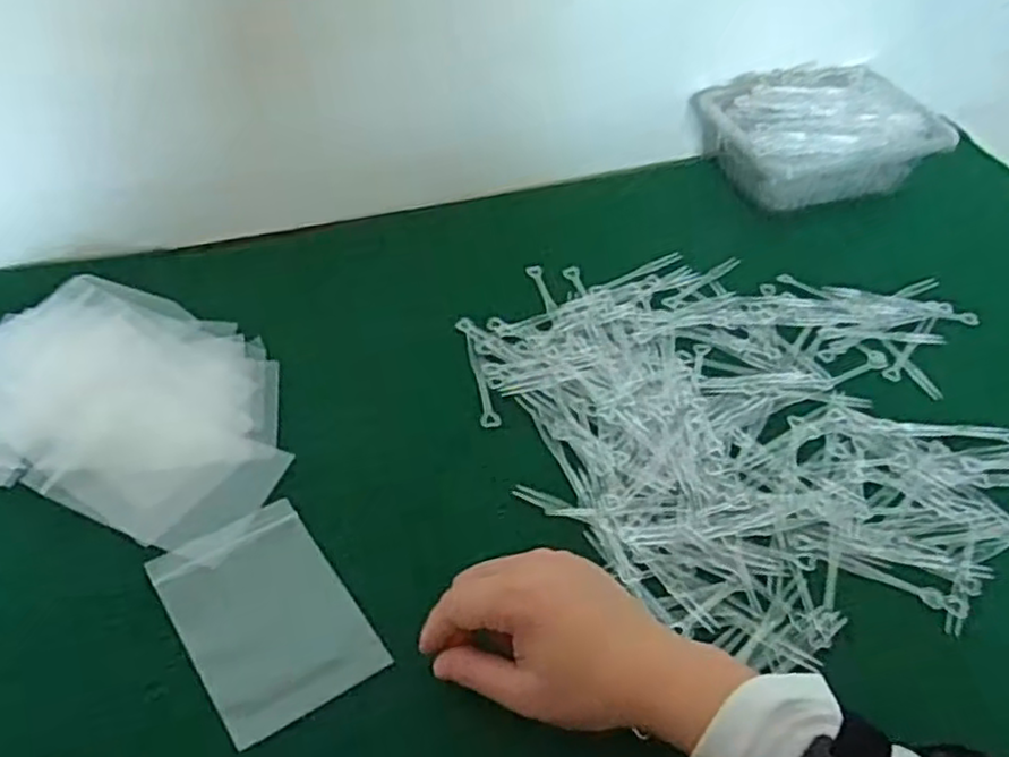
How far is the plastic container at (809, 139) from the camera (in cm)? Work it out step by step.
Edge pixels: (708, 155), (935, 113)
True size ≈ 19.2 cm
Size in pixels = √((935 − 708)² + (155 − 113)²) = 231 px
Focal length ≈ 820 px
Depth = focal length × true size ÷ size in pixels = 820 × 19.2 ÷ 231 = 68.2 cm
